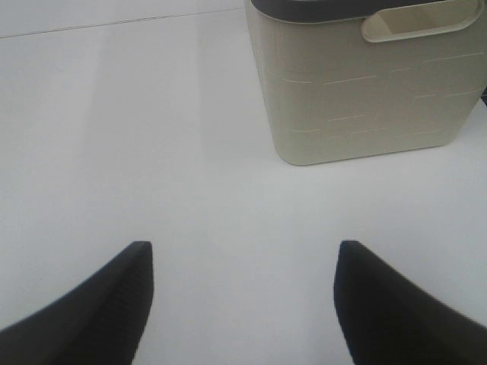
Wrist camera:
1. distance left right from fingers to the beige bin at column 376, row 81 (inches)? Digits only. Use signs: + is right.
+4.8
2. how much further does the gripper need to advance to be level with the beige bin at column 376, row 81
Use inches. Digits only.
9.5
